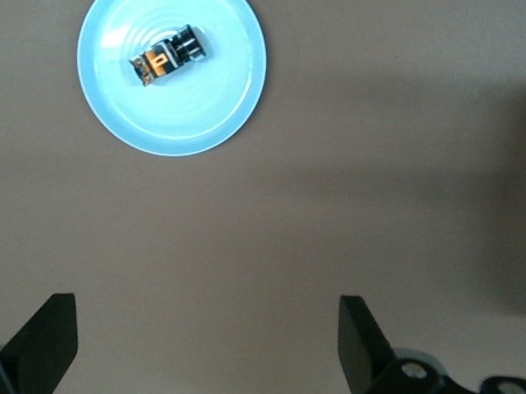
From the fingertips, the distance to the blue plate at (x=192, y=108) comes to 12.2 inches.
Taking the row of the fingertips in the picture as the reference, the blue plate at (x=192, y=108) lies above it.
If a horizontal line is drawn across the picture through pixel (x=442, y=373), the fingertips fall above it.
